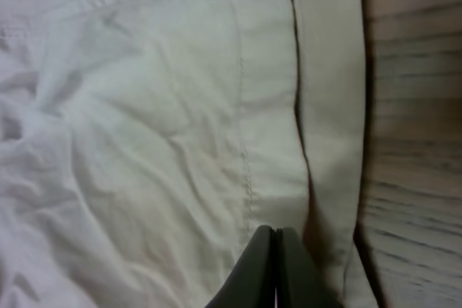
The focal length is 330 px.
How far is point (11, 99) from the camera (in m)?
0.258
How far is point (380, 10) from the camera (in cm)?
12.4
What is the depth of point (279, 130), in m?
0.150
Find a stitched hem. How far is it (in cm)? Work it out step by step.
Pixel: (269, 96)
Endpoints: (238, 112), (294, 108)
Apparent span = √((294 - 238)² + (112 - 108)²) = 56 px
Actual span ≈ 2.8 cm
Depth = focal length × actual span / apparent span = 330 × 2.8 / 56 = 16.5 cm
